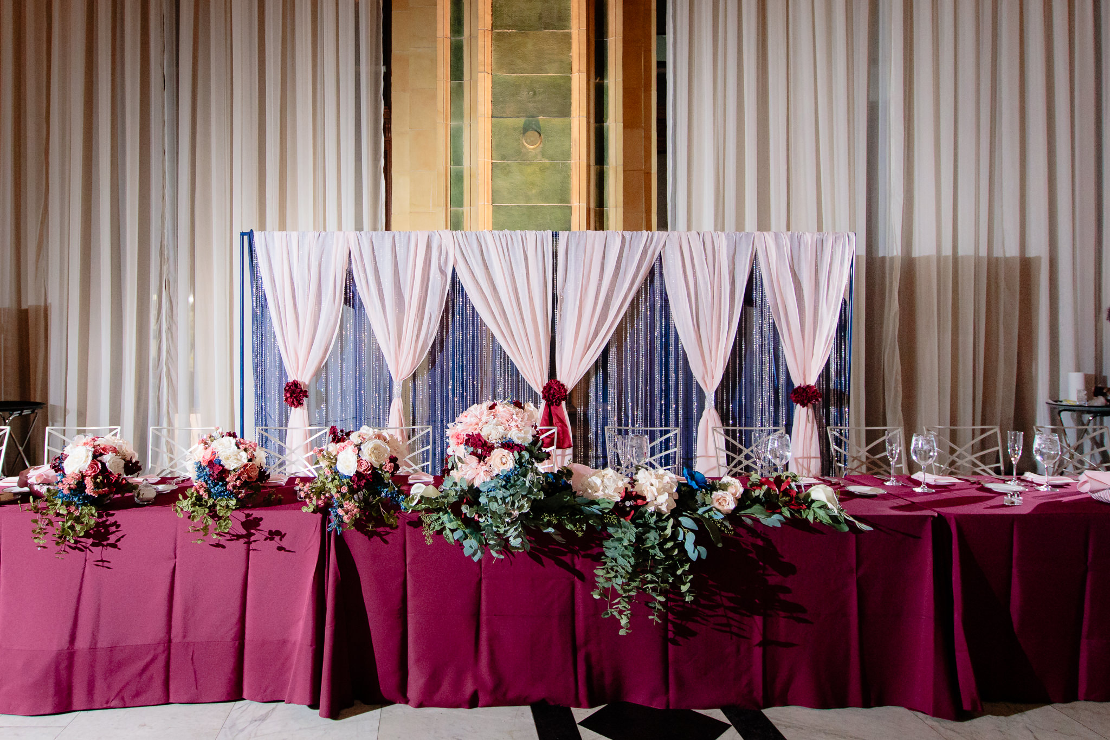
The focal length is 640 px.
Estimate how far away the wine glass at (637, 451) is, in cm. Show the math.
Opposite edges: (635, 434), (635, 467)
Physical span ≈ 14.4 cm
Span in pixels = 467 - 434 = 33 px
Depth = focal length × physical span / span in pixels = 640 × 14.4 / 33 = 279.3 cm
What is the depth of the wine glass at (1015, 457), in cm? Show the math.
Opposite edges: (1016, 430), (1013, 484)
Physical span ≈ 23.2 cm
Span in pixels = √((1016 - 1013)² + (484 - 430)²) = 54 px
Depth = focal length × physical span / span in pixels = 640 × 23.2 / 54 = 275.0 cm
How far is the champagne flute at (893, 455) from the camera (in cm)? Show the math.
Opposite edges: (893, 429), (893, 485)
Physical span ≈ 24.7 cm
Span in pixels = 485 - 429 = 56 px
Depth = focal length × physical span / span in pixels = 640 × 24.7 / 56 = 282.3 cm
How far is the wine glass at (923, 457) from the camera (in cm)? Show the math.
Opposite edges: (925, 433), (923, 492)
Physical span ≈ 25.5 cm
Span in pixels = √((925 - 923)² + (492 - 433)²) = 59 px
Depth = focal length × physical span / span in pixels = 640 × 25.5 / 59 = 276.6 cm
